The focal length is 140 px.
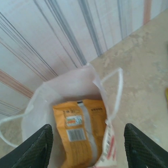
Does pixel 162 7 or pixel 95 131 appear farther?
pixel 162 7

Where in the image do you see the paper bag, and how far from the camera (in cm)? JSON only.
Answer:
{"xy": [63, 87], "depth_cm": 35.8}

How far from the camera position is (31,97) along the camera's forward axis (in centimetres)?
59.4

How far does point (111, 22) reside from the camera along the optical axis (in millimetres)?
525

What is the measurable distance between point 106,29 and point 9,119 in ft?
1.877

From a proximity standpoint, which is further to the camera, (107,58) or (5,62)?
(107,58)

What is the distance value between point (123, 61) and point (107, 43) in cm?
10.7

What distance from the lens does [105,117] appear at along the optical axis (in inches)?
14.67

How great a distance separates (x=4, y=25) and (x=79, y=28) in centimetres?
23.0

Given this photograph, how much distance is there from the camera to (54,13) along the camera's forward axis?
1.298 ft

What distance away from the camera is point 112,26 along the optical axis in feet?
1.785

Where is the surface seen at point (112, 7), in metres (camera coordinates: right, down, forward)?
(0.103, -0.274, 0.480)

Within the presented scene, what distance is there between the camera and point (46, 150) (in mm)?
88

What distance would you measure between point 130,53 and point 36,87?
42.4 centimetres

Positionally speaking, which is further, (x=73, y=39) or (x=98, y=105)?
(x=73, y=39)

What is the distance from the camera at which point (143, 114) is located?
45.7 centimetres

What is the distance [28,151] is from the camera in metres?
0.064

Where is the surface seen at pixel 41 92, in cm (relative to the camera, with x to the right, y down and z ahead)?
(-9.7, 2.1, 31.6)
